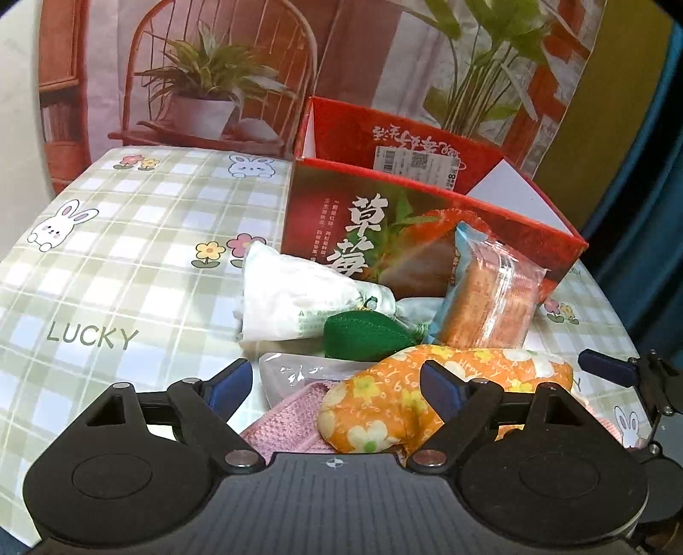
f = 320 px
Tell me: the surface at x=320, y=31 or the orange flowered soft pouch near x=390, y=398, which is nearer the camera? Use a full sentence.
In the depth comparison of the surface at x=320, y=31 and the orange flowered soft pouch near x=390, y=398, the closer one is the orange flowered soft pouch near x=390, y=398.
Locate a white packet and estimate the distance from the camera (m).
x=299, y=295, 0.230 m
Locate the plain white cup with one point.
This image doesn't seem to have a plain white cup in it.
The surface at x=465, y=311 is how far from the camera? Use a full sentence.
From where the picture was taken, the surface at x=465, y=311 is about 0.238 m away.
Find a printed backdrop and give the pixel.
x=214, y=64
